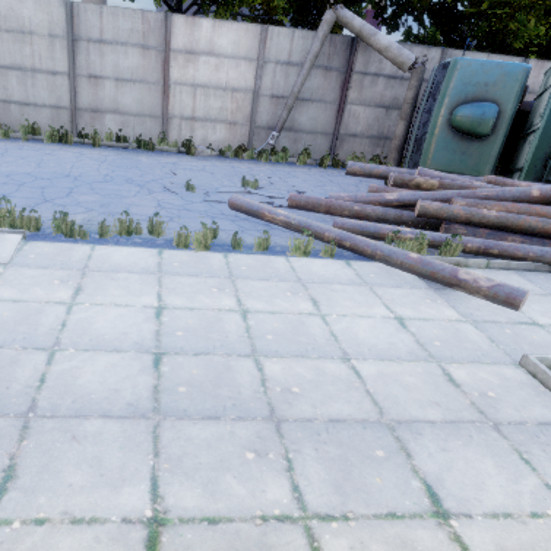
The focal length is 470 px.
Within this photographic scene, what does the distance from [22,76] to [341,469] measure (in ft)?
51.3

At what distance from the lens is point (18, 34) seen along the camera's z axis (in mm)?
13965

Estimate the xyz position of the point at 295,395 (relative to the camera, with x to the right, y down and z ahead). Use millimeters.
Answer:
(172, 1118, 4249)

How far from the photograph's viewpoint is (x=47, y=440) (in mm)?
3169

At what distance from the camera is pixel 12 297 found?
5.07 meters

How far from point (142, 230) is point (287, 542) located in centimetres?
593

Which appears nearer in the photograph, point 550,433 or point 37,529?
point 37,529

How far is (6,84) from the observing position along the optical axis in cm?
1432

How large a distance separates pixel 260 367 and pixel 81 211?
5534 millimetres

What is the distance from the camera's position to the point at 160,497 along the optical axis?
290 cm

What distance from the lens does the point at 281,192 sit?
1204cm

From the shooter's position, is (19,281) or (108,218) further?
(108,218)

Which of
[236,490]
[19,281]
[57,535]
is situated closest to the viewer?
[57,535]

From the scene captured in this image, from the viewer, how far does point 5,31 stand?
13.9 metres

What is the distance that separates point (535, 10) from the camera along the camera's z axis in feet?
60.4

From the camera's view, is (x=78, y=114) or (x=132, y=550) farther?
(x=78, y=114)

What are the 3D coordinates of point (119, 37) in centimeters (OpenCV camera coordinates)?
(-484, -712, 1475)

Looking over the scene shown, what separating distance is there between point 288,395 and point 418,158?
12.3 meters

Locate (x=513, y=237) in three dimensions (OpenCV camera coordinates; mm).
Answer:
(4453, -630, 9763)

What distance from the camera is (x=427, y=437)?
4.01m

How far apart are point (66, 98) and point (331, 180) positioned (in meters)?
8.66

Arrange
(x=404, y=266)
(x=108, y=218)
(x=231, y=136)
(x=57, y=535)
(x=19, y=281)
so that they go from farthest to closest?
(x=231, y=136) → (x=108, y=218) → (x=404, y=266) → (x=19, y=281) → (x=57, y=535)

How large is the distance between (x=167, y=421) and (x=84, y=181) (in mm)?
8266
